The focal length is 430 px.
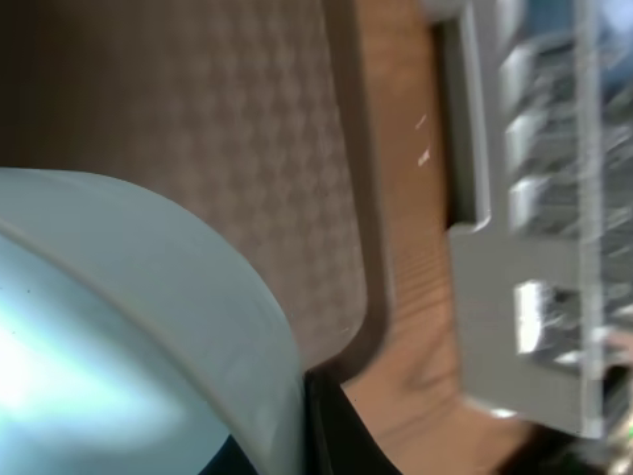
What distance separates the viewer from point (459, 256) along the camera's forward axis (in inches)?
13.11

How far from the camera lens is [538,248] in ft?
0.926

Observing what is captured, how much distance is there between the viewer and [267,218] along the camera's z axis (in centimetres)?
24.3

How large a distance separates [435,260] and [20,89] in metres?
0.283

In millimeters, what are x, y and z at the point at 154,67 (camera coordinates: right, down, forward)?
(-77, -81, 199)

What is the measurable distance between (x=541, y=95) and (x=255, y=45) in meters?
0.171

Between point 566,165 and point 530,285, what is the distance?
85mm

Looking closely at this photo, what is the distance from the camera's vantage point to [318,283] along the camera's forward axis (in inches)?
10.63

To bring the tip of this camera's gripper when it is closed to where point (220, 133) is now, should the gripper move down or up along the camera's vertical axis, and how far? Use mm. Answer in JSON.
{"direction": "up", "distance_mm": 88}

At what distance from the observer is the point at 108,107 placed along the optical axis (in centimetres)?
18.9

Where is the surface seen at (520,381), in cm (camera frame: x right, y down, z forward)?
(15.0, 10.7, 32.3)

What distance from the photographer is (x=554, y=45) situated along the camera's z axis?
0.245m

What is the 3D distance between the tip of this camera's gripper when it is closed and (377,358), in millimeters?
229

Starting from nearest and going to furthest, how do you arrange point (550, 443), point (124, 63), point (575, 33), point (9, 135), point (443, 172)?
point (9, 135), point (124, 63), point (575, 33), point (443, 172), point (550, 443)

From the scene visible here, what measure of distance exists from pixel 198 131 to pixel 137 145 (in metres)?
0.031

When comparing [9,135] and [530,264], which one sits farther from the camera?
[530,264]

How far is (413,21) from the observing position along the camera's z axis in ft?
0.973

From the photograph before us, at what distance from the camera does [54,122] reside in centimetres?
17.7

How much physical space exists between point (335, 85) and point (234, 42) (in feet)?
0.224

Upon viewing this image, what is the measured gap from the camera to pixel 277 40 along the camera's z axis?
0.235 meters

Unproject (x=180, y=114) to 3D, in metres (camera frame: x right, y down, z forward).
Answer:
(-0.068, -0.061, 0.208)

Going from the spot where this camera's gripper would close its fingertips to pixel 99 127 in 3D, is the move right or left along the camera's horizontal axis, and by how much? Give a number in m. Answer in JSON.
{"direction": "left", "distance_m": 0.092}

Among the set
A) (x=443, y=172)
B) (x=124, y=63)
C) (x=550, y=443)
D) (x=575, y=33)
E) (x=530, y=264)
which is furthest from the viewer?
(x=550, y=443)

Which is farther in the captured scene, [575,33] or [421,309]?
[421,309]

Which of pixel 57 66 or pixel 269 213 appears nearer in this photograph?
pixel 57 66

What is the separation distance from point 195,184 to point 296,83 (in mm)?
84

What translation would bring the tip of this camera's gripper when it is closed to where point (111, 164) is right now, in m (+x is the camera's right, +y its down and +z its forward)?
(-0.089, -0.068, 0.097)
